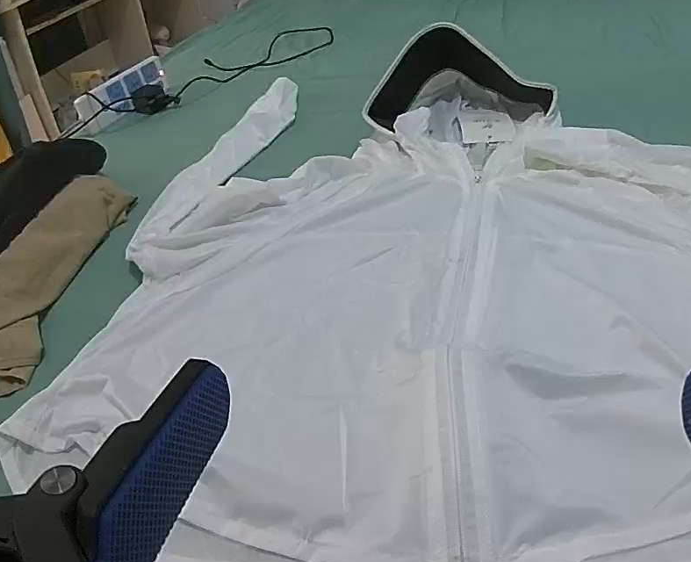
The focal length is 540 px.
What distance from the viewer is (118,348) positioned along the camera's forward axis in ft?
1.400

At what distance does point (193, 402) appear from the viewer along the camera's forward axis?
10.2 cm

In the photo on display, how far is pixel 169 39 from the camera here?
2037mm

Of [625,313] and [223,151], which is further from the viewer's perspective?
[223,151]

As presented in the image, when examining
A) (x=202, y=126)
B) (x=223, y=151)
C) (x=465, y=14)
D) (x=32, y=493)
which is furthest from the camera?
(x=465, y=14)

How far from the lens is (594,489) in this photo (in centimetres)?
25.5

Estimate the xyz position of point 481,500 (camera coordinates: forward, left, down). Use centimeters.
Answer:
(26.0, -6.5, 11.6)

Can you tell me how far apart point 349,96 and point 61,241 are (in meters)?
0.444

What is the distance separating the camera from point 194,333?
1.398ft

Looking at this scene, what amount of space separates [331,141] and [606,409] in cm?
46.9

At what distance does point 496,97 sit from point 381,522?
51.3 centimetres

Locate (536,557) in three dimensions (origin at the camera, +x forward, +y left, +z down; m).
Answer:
(0.235, -0.088, 0.142)

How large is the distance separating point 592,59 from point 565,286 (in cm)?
51.6

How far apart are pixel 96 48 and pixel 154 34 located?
266 mm

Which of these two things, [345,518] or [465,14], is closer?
[345,518]

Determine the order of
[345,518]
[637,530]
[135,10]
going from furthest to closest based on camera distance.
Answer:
[135,10] > [345,518] > [637,530]

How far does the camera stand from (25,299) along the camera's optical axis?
480 millimetres

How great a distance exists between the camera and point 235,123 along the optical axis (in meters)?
0.753

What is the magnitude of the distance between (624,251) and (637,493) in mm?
210

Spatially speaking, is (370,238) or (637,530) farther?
(370,238)

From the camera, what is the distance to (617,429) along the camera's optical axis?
27.9 centimetres

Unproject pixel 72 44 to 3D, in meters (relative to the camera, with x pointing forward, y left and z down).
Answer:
(1.843, 1.158, -0.887)

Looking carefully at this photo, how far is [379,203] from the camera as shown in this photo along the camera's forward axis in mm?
502
